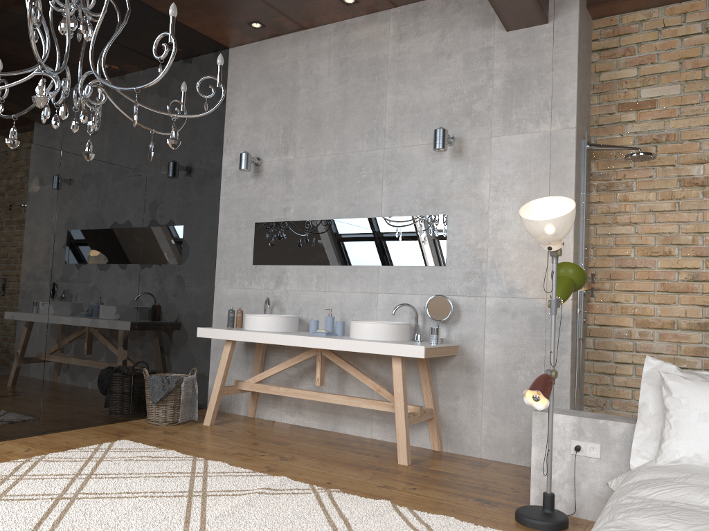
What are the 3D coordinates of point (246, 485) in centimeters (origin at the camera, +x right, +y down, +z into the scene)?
(-58, 118, 329)

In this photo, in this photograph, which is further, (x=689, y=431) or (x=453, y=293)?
(x=453, y=293)

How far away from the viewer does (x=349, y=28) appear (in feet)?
16.6

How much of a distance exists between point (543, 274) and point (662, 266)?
0.99 m

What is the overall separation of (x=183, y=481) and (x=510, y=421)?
2.12 m

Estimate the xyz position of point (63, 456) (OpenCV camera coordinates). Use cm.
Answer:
(-174, 115, 368)

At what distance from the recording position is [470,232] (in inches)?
172

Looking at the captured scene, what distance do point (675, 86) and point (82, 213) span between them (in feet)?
12.9

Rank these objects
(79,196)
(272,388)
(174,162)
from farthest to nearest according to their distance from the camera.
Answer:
(174,162) > (272,388) > (79,196)

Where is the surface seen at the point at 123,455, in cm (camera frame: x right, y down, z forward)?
(-142, 118, 378)

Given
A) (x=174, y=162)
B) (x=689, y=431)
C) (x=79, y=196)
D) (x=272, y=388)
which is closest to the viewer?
(x=689, y=431)

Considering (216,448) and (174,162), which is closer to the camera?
(216,448)

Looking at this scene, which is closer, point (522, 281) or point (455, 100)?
point (522, 281)

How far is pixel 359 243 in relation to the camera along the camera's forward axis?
4.84 meters

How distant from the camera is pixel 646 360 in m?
2.94

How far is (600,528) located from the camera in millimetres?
1889

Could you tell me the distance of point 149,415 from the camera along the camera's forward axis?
4769 mm

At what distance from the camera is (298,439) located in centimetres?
450

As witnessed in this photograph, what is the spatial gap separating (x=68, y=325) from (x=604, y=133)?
3.76 meters

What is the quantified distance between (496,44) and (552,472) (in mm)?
2910

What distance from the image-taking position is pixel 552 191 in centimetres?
345

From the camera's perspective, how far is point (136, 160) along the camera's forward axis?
491 centimetres

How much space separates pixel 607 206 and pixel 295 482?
2264 mm
